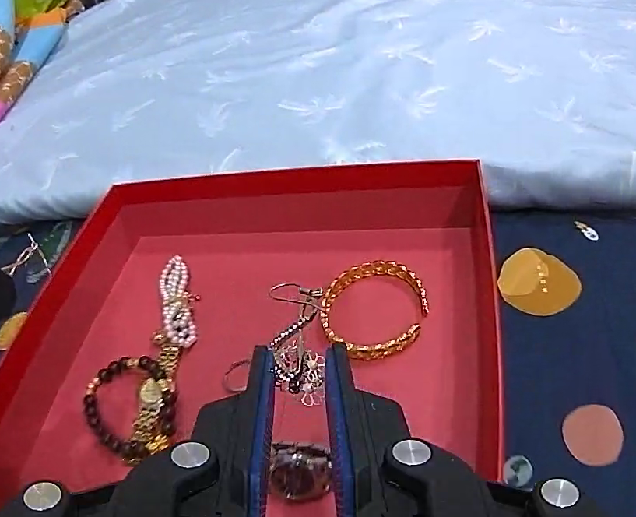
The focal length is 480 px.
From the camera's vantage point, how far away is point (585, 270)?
9.52 inches

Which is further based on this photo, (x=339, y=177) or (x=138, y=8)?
(x=138, y=8)

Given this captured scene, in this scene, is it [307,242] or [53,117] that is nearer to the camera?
[307,242]

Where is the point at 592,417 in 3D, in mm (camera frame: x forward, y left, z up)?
(185, -125, -73)

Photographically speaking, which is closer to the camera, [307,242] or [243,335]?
[243,335]

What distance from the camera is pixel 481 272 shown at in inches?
8.96

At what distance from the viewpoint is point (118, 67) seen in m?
0.506

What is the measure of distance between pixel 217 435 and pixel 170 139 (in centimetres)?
31.9

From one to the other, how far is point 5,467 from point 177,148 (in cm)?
25.5

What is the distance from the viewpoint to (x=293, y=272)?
285 mm

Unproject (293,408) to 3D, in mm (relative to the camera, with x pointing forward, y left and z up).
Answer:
(224, 11, -72)

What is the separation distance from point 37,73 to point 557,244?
2.303 feet

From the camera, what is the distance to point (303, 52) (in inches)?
16.68

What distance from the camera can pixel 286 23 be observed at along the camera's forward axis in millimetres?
492

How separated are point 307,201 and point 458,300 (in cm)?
10.7

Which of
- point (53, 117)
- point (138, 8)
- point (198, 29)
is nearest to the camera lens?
point (53, 117)

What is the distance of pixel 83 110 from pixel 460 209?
0.390m

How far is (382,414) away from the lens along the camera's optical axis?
0.094 metres

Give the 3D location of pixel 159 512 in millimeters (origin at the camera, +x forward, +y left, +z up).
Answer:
(65, 24, -40)

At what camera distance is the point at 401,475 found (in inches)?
2.96

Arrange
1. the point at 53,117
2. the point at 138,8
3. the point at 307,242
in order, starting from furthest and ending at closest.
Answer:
the point at 138,8 → the point at 53,117 → the point at 307,242

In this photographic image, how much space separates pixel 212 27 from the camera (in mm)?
536

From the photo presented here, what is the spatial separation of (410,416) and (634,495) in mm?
112
